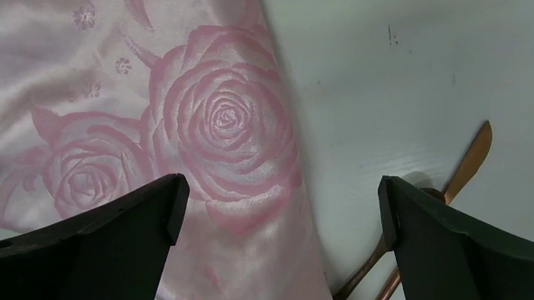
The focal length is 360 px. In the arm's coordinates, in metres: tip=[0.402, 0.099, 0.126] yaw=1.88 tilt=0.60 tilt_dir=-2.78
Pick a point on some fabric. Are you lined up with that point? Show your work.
Fabric: pixel (139, 73)
Spot straight below the gripper: (291, 132)
Gap right in the picture ≈ -0.101 m
Gap up in the picture ≈ 0.036 m
Picture right, in the arm's axes = (cos(yaw), sin(yaw)) = (cos(1.88), sin(1.88)) = (-0.304, 0.953)
Picture up, in the arm's axes = (-sin(yaw), cos(yaw)) = (-0.953, -0.304)
Move = gap right × picture right + gap up × picture up = -0.101 × (-0.304, 0.953) + 0.036 × (-0.953, -0.304) = (-0.004, -0.107) m
Target = tip + move = (0.402, 0.099) + (-0.004, -0.107) = (0.398, -0.008) m
Distance to move = √((-0.004)² + (-0.107)²) = 0.107 m
Lined up (within 0.02 m)? 0.107 ≥ 0.02, so no
